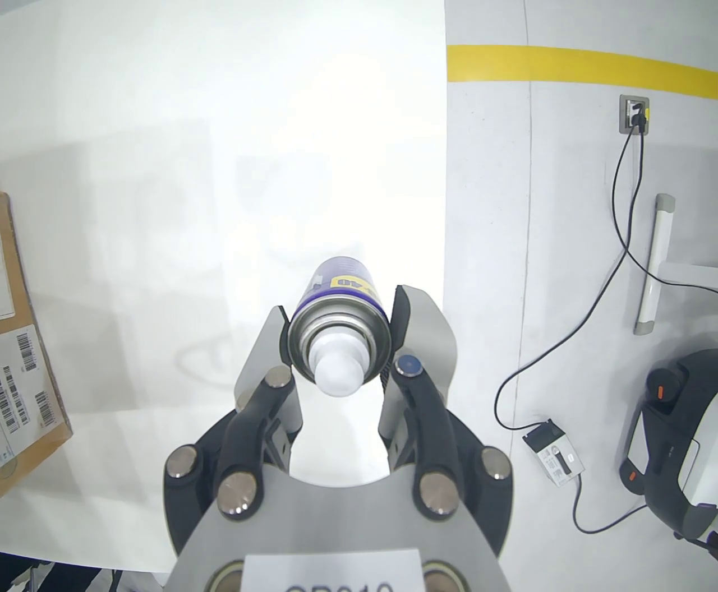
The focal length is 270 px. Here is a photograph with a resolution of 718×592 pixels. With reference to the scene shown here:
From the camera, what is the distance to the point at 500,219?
803 mm

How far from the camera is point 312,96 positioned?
0.184 meters

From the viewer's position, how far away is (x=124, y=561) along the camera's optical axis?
303mm

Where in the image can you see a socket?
(635,115)

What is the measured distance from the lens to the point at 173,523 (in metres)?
0.061

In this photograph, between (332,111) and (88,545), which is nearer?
(332,111)

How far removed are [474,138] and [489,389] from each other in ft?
2.593

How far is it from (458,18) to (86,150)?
100.7cm

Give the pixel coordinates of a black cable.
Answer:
[616, 225]

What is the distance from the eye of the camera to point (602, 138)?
0.780 meters

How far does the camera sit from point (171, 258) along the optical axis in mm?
209

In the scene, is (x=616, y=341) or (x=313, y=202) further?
(x=616, y=341)

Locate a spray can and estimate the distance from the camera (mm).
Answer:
(341, 306), 104 mm

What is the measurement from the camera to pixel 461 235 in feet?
2.650

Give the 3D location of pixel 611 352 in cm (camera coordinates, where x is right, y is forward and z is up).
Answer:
(91.1, 89.9, -18.6)

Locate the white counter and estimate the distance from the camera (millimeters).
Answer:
[225,169], 194 millimeters

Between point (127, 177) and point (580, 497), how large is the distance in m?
1.638

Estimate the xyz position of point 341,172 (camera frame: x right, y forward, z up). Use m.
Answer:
(-0.007, 0.197, 0.092)

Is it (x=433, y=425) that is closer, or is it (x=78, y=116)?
(x=433, y=425)

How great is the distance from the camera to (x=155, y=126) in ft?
0.605

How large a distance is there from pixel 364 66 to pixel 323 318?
18.9 centimetres

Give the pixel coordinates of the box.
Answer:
[24,360]
